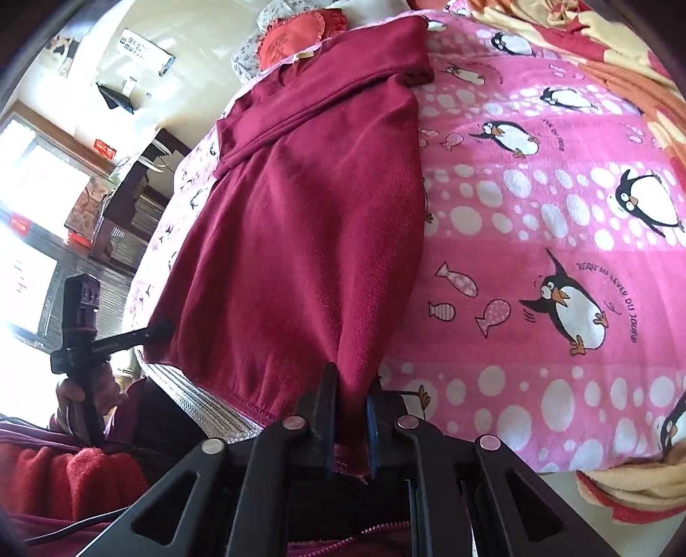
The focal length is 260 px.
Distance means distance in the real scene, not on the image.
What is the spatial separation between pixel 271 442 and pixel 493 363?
10.2cm

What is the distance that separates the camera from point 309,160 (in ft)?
0.738

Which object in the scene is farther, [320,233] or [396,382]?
[320,233]

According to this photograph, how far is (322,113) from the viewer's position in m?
0.249

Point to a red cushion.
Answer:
(296, 38)

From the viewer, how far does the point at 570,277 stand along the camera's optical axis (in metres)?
0.106

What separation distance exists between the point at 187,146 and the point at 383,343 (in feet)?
7.320

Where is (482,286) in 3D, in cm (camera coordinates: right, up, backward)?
(7.2, 0.9, -12.5)

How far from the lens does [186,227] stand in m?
0.409

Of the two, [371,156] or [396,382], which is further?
[371,156]

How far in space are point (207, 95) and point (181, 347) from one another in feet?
5.884

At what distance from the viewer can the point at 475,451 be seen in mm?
64

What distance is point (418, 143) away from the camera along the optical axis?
17.4 centimetres

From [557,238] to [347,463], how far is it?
170 mm

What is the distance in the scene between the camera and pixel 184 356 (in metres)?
0.209

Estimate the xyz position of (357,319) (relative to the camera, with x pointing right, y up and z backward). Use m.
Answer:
(0.006, -0.008, -0.126)

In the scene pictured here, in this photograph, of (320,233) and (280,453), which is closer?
(280,453)

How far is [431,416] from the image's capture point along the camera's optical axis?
0.372ft
